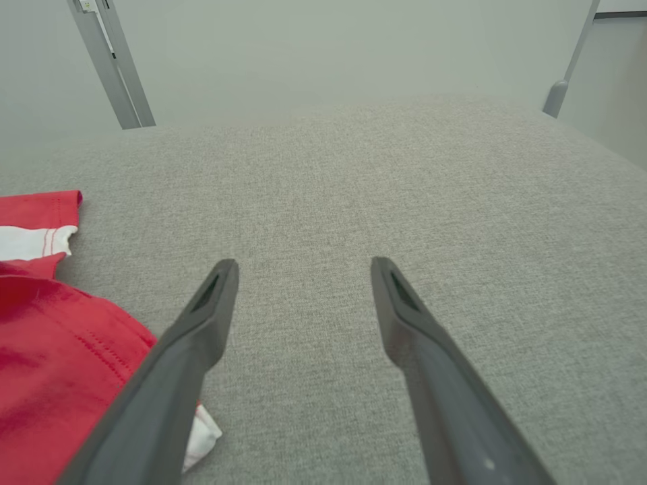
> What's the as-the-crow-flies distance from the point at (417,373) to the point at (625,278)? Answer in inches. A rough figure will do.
8 in
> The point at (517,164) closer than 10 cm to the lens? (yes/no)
No
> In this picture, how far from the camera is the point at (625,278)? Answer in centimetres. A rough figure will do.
20 cm
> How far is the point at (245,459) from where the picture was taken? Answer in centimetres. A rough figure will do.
13 cm
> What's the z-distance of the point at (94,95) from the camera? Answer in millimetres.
630 mm
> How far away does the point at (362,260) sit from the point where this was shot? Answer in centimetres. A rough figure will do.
20 cm
